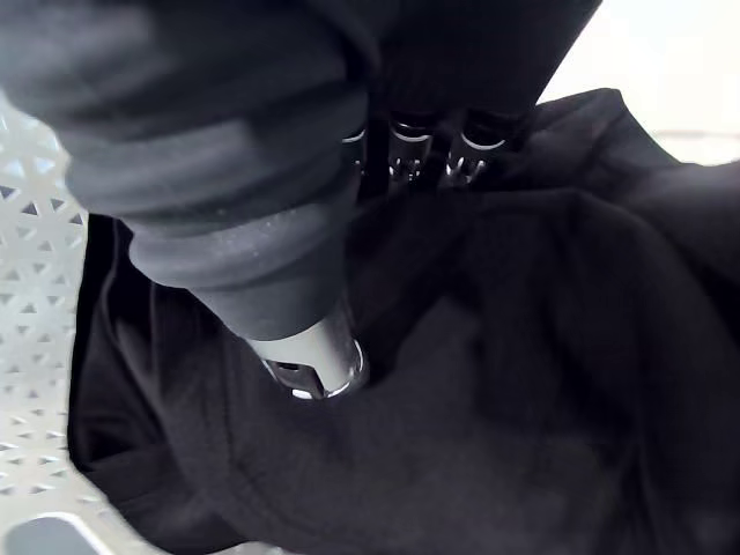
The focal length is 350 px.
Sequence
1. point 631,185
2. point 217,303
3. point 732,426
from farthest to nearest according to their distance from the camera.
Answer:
point 631,185
point 732,426
point 217,303

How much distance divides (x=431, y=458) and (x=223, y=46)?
0.347 ft

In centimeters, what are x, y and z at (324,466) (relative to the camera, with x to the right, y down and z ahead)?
(-1.1, 5.3, 10.5)

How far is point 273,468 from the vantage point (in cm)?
10.8

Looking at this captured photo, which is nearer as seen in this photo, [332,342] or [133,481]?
[332,342]

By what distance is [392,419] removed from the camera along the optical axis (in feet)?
0.35

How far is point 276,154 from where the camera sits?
4.3cm

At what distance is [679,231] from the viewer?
113mm

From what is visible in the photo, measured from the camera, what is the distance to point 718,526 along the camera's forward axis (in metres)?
0.09

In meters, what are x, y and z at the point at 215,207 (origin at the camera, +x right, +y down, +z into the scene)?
(-0.019, -0.011, 0.047)

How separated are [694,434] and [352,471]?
0.313ft

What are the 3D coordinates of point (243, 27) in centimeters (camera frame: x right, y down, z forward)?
(-1.1, -2.5, 3.3)

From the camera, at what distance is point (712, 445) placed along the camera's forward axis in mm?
91

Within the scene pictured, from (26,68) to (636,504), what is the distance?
0.487 feet

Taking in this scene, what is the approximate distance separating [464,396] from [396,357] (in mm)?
23

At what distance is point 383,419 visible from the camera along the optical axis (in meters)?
0.11

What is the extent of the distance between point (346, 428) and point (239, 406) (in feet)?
0.12

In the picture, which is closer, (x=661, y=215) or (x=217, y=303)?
(x=217, y=303)

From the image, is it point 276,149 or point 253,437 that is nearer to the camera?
point 276,149

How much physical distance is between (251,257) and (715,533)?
13.5cm

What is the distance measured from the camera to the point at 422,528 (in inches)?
3.91

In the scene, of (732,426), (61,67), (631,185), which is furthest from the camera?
(631,185)

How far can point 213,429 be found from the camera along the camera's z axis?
0.368 ft
